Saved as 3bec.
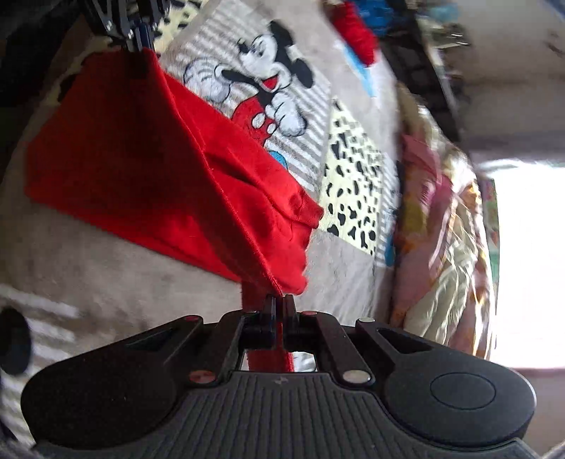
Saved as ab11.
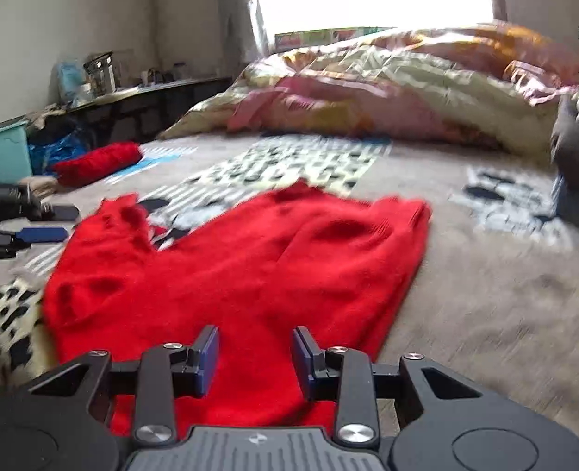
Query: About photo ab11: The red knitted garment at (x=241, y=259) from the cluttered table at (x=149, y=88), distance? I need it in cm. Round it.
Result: About 150 centimeters.
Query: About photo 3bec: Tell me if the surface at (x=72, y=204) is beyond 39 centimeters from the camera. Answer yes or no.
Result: no
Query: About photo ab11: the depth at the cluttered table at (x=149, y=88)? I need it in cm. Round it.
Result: The cluttered table at (x=149, y=88) sits about 145 centimeters away.
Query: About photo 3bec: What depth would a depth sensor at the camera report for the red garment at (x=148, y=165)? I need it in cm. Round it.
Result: Roughly 22 centimeters.
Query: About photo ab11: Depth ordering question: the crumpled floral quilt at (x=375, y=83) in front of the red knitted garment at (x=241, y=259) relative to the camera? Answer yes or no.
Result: no
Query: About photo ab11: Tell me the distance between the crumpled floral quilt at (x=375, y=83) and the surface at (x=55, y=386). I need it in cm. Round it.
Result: Approximately 90 centimeters.
